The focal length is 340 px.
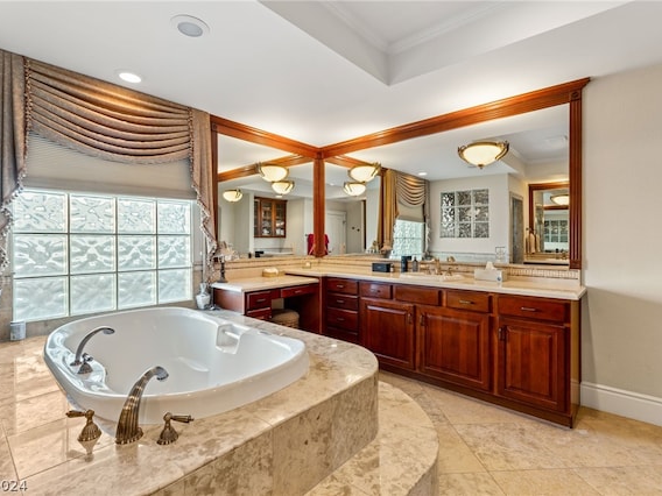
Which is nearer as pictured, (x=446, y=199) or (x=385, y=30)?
(x=385, y=30)

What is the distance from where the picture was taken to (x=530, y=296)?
89.9 inches

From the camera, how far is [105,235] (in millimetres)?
2647

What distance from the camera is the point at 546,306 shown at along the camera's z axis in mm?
2232

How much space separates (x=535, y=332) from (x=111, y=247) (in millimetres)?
3215

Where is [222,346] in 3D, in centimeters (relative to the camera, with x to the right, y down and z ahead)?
(-73, 66, 223)

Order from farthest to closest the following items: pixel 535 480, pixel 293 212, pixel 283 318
pixel 293 212 → pixel 283 318 → pixel 535 480

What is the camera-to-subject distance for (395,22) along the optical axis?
7.43 ft

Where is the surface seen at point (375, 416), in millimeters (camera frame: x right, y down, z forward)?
(205, 769, 1541)

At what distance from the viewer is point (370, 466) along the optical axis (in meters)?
1.34

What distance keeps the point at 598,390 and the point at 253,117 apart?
3.60m

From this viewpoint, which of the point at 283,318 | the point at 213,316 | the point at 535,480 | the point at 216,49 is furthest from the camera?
the point at 283,318

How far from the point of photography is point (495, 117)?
2861 millimetres

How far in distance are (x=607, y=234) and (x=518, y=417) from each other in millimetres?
1466

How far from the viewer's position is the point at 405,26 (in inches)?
90.2

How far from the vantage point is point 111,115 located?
8.18 ft

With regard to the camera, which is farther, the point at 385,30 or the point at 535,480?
the point at 385,30

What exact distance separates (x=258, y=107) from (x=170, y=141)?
0.80 metres

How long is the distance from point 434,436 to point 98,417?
138cm

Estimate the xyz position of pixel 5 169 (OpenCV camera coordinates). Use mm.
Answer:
(-2001, -484, 2045)

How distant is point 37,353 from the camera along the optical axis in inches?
74.6

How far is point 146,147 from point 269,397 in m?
2.31

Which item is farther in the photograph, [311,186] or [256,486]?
[311,186]
